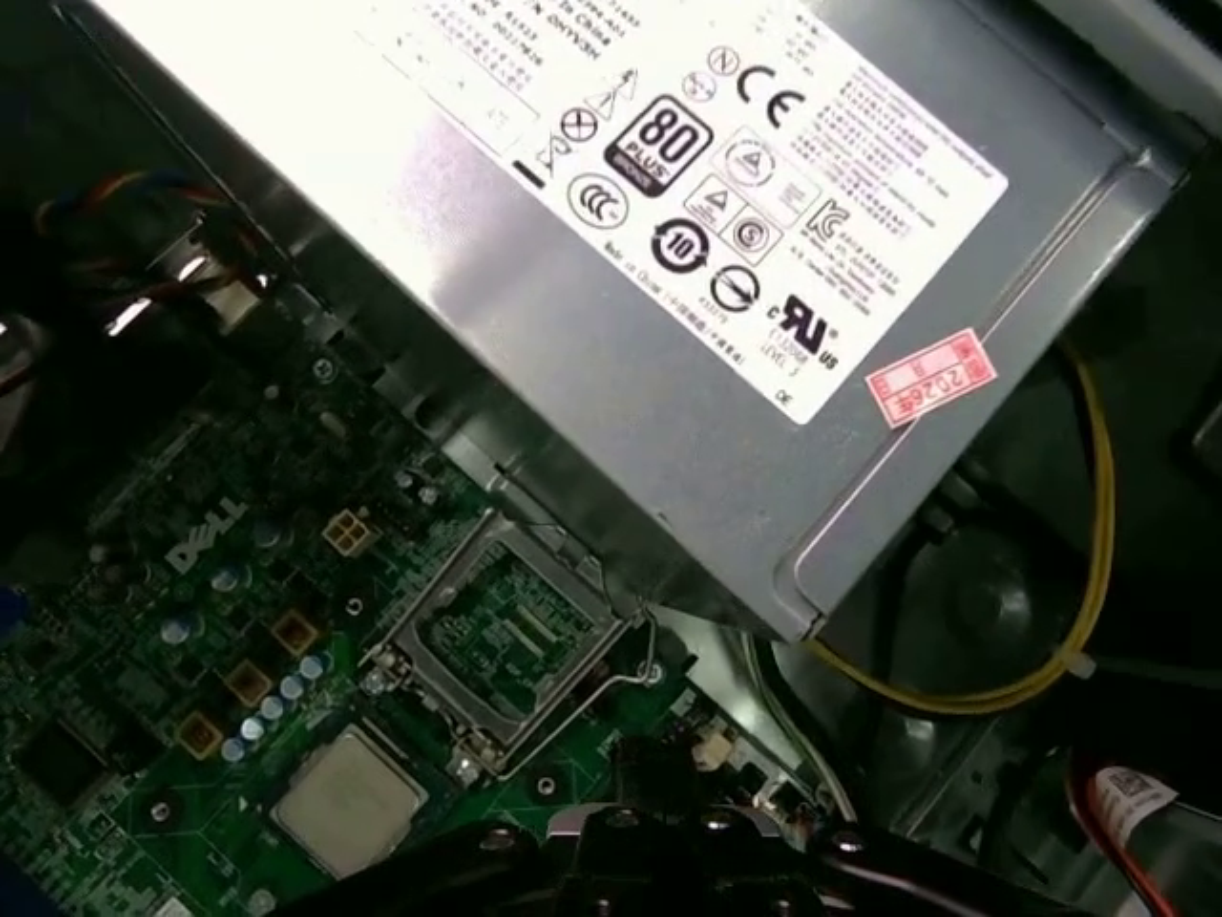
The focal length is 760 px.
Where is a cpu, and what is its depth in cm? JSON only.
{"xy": [348, 795], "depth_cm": 20.7}
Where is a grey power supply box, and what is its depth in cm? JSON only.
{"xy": [631, 251], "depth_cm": 8.9}
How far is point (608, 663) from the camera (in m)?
0.220
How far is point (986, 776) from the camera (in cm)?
22.8
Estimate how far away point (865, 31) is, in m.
0.095
